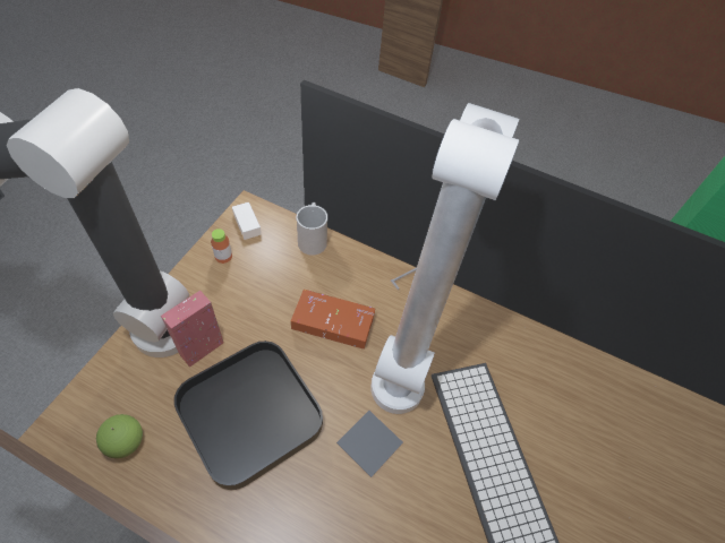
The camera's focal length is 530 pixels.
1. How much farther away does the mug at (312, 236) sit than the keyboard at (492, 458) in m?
0.217 m.
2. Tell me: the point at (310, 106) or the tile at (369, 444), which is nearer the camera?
The tile at (369, 444).
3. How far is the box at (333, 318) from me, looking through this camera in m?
1.213 m.
